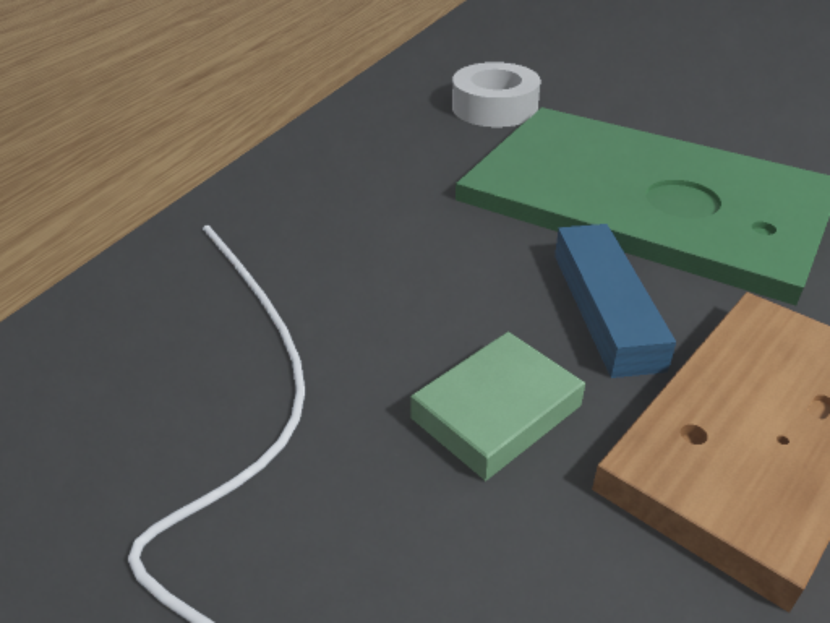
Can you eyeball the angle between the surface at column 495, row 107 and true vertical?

Around 0 deg

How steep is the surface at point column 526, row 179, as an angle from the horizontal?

Around 0 deg

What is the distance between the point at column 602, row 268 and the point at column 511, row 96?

Around 0.170 meters

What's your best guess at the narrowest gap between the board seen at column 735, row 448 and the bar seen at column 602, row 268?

Around 0.007 meters

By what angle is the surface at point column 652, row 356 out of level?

Around 90 deg

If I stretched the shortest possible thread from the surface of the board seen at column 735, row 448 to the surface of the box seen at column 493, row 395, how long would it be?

Around 0.023 meters

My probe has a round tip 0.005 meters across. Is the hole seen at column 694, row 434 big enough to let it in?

Yes

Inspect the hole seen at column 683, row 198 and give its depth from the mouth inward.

Around 0.003 meters

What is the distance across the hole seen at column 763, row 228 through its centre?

Around 0.011 meters

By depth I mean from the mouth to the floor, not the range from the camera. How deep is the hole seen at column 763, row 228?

Around 0.004 meters

